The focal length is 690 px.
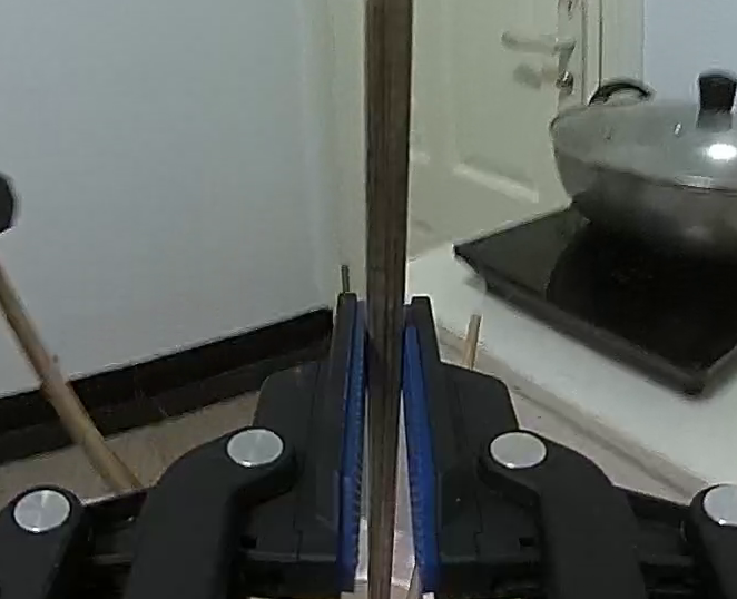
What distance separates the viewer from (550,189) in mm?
1123

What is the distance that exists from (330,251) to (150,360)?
0.577m

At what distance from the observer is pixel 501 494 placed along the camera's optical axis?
0.082 meters

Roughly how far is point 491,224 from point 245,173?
0.716 metres

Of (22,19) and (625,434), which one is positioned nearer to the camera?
(625,434)

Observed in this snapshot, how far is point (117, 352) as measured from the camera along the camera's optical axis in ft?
5.691

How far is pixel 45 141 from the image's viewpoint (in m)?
1.432

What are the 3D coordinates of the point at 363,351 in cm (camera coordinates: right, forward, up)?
(-0.1, 11.3, -0.9)

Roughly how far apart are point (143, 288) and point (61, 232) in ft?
0.860

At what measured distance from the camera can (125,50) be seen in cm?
144.2

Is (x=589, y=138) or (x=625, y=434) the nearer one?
(x=625, y=434)

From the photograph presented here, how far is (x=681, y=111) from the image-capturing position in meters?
0.618

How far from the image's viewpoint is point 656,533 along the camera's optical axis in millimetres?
77

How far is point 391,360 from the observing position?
4.54 inches

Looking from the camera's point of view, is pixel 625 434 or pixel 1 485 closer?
pixel 625 434

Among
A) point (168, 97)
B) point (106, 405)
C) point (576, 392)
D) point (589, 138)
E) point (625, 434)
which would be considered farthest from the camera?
point (106, 405)

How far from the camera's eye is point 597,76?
37.55 inches

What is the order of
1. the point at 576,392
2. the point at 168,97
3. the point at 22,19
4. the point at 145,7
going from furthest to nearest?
the point at 168,97 > the point at 145,7 > the point at 22,19 > the point at 576,392

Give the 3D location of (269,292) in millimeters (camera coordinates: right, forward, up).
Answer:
(-271, 1895, 17)

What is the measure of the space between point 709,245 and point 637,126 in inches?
6.34

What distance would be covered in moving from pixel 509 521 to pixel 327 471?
23mm

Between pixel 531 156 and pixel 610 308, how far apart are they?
0.670 m

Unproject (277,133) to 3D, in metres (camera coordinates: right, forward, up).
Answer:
(-0.234, 1.716, 0.422)
